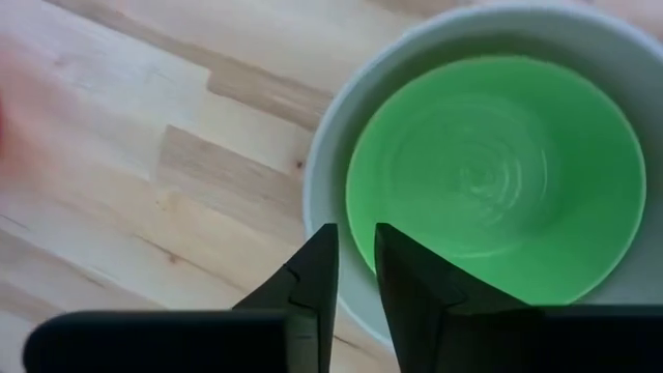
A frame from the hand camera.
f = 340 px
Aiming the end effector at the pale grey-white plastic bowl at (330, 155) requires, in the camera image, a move up.
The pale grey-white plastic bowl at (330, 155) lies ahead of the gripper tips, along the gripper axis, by 0.06 metres.
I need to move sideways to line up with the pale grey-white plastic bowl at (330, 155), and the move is 0.01 metres left.
